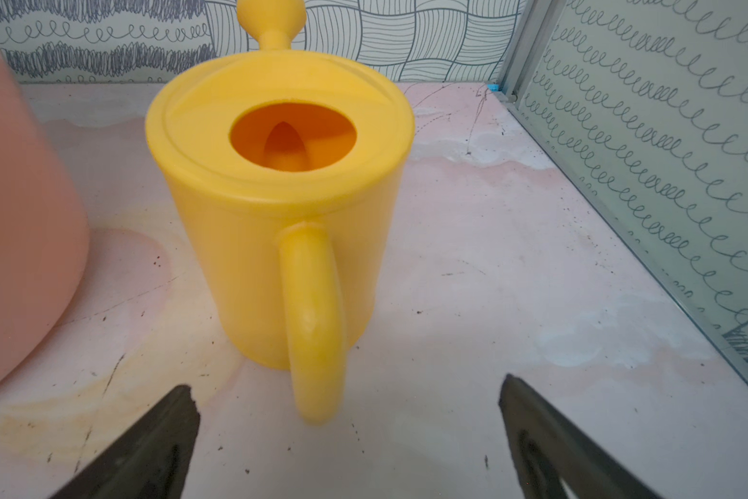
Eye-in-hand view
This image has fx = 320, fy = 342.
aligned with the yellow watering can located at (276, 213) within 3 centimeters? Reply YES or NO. NO.
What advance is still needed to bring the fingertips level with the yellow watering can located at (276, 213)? Roughly 1.8 centimeters.
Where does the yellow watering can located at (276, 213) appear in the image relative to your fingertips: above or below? Above.
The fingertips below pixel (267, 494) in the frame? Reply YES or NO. NO.
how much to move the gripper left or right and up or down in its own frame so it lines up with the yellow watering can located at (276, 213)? Left 2.0 centimeters, up 4.8 centimeters.
